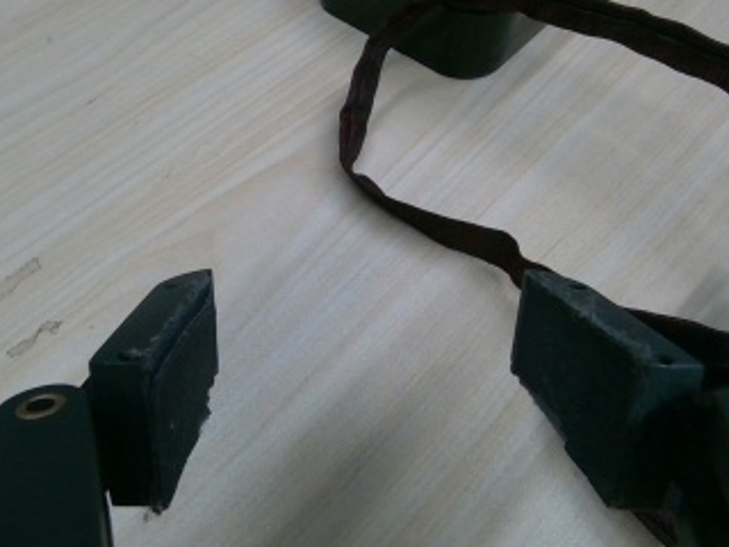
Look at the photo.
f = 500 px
**How far is it from the point at column 28, row 354 over to the point at column 445, row 388 in mm? Roughly is fine.**
130 millimetres

**Which one is farther, camera-wise: the point at column 609, row 479 or the point at column 274, row 484?**
the point at column 274, row 484

**Could you work out the distance between the point at column 725, row 206 and the point at column 609, row 479 in mm? Roughly is fine.**
145 millimetres

**Which is the more faraway one, the point at column 632, row 338 or the point at column 725, row 206?**
the point at column 725, row 206

**Please tell me the depth of the point at column 445, row 388 as seen from the camera. Use mm. Roughly is fine.**
146 millimetres

**How far is the point at column 609, row 493 from where the picture was taken in mm? Roughly is fine.**
76 millimetres

**How far from the camera would you say the point at column 28, row 354 is in mm? Roughly is fine.**
148 millimetres

